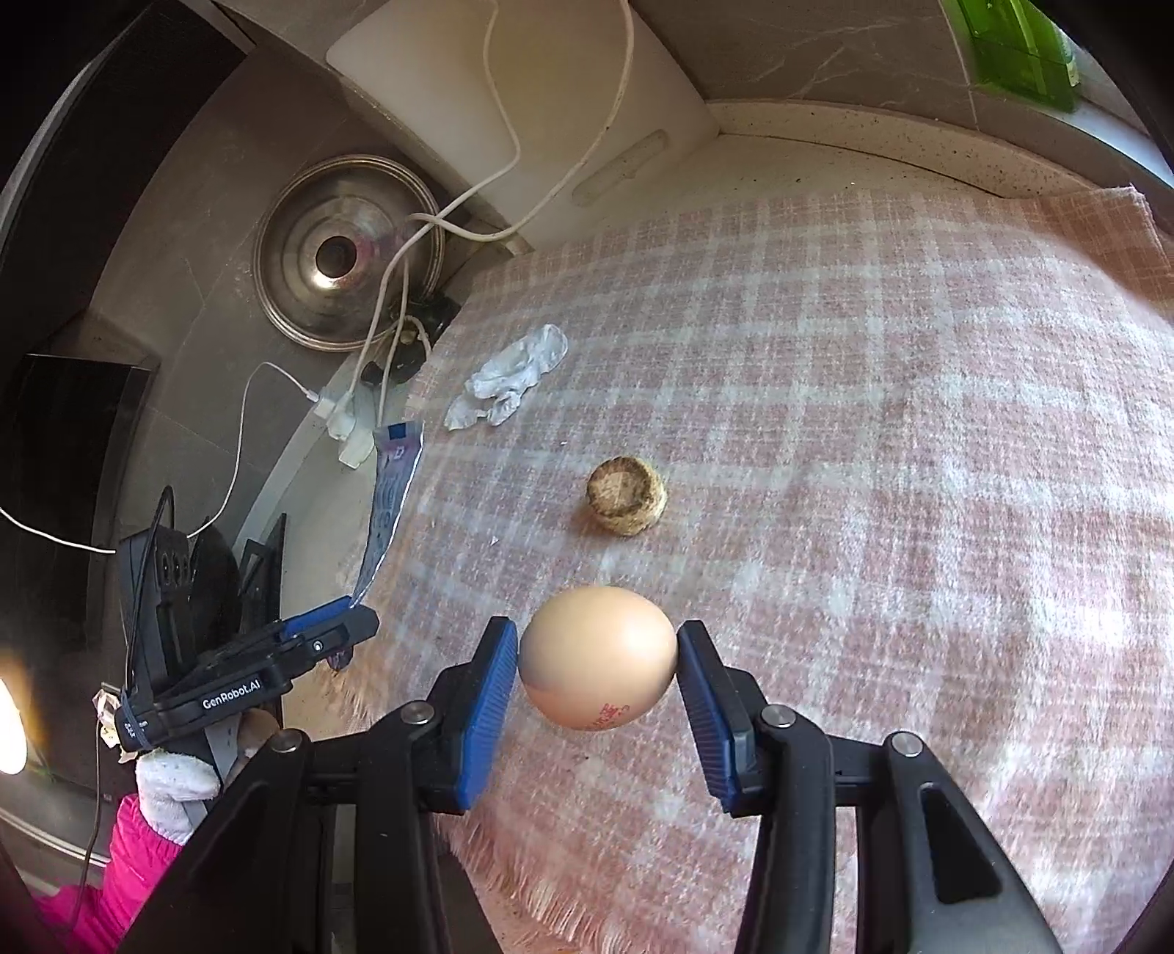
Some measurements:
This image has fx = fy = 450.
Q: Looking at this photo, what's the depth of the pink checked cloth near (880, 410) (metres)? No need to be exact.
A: Maybe 0.17 metres.
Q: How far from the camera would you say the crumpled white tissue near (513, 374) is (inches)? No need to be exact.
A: 13 inches from the camera.
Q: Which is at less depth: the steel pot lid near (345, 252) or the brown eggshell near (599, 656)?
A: The brown eggshell.
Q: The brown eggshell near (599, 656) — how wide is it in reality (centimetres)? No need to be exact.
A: It's about 4 centimetres across.
